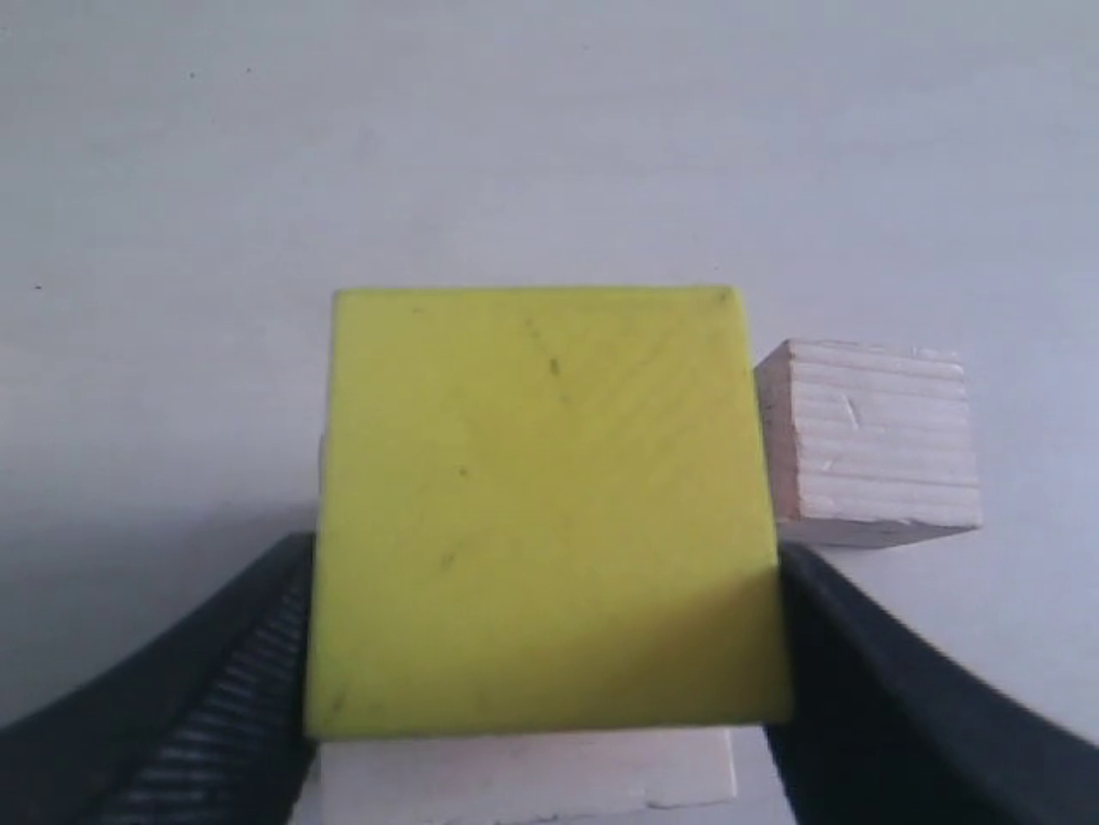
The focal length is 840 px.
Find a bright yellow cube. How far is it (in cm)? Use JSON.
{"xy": [540, 506], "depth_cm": 10.0}
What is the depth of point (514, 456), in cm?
10.1
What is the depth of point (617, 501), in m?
0.100
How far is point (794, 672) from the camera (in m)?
0.097
